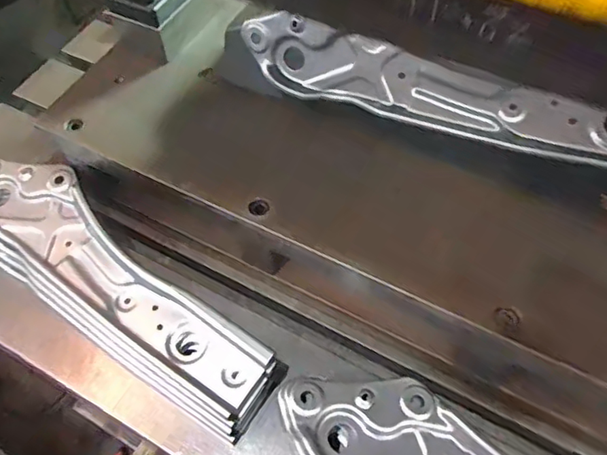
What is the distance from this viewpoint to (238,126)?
0.582m

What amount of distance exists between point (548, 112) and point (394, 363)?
0.296m

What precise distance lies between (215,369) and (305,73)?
0.315 m

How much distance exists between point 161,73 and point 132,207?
0.171 meters

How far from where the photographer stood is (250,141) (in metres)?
0.573

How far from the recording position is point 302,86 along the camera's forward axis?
57.3 cm

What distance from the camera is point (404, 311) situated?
1.907 feet

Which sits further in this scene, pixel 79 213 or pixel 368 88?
pixel 79 213

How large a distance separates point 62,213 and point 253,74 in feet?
0.914

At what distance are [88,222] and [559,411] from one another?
52.3 centimetres

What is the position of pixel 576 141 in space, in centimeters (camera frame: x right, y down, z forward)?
(23.2, -7.3, 46.9)

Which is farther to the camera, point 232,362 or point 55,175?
point 55,175

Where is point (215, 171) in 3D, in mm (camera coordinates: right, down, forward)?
(-91, -58, 553)

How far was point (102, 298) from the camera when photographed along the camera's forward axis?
57.5cm

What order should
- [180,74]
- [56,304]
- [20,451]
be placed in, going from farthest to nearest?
[20,451] > [180,74] > [56,304]

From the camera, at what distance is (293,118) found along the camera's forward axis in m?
0.612

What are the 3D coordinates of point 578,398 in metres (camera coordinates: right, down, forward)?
(0.245, 0.153, 0.501)

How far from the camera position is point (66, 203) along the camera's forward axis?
0.630 m

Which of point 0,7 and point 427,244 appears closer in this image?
point 427,244

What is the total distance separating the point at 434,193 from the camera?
549mm

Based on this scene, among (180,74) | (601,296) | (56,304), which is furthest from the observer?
(180,74)

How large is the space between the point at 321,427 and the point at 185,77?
453mm

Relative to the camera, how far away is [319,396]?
1.641 ft
